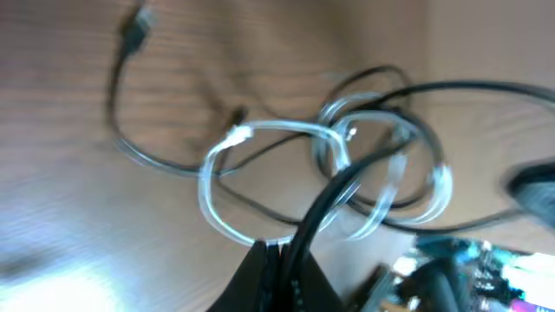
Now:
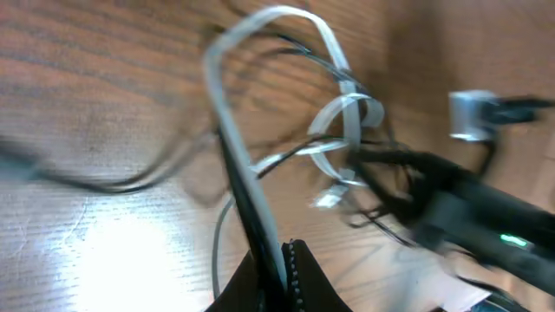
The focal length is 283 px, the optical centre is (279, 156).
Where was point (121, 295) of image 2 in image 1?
out of view
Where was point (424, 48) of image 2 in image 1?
[285, 36]
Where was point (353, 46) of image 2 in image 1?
[202, 52]
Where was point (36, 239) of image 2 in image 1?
out of view
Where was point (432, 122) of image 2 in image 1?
[316, 104]
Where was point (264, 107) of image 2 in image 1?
[109, 149]
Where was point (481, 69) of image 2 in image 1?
[349, 42]
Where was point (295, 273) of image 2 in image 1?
on the gripper
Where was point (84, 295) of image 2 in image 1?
out of view
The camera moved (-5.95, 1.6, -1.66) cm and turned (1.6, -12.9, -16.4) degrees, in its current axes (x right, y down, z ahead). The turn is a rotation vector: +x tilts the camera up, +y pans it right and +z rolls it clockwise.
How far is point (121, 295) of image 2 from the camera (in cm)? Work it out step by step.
Same point in image 1: out of view, so can't triangulate
Estimated depth: about 22.8 cm
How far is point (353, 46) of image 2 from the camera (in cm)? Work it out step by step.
Same point in image 1: (202, 52)
Lens distortion: small
Corrected for the turn = (202, 52) rotated by (-1.6, 12.9, 16.4) degrees = (297, 55)
Shift in x = 297 - 353 = -56 px
Pixels from centre = 297 - 279 = 18 px
Depth = (focal length * move right - pixels from centre * move ahead) / shift = (283 * (-5.95) - 18 * (-1.66)) / (-56) = (-1683.85 - (-29.88)) / (-56) = -1653.97 / (-56) = 29.5 cm
